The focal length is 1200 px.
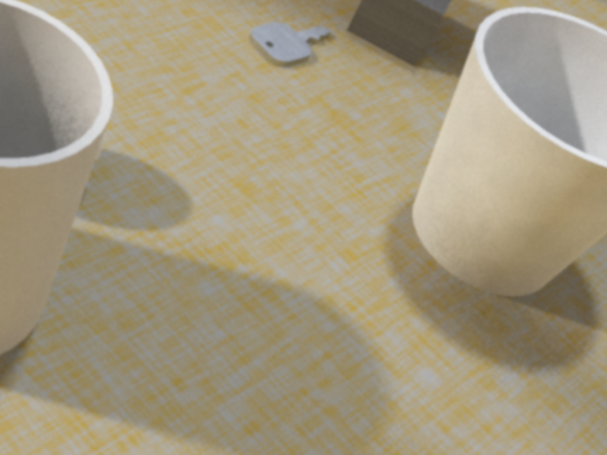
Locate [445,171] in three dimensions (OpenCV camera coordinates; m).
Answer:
(0.054, -0.022, 0.465)

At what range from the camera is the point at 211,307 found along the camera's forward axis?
0.42 m

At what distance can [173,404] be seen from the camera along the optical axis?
1.274ft

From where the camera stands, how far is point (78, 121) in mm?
363

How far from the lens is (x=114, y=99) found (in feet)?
1.58

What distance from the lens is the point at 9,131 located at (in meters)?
0.39

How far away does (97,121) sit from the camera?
13.11 inches

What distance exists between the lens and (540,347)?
1.552ft

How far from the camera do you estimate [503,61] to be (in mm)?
486

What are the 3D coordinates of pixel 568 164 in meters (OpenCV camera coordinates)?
(0.091, -0.022, 0.422)

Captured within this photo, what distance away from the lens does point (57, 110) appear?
0.37m
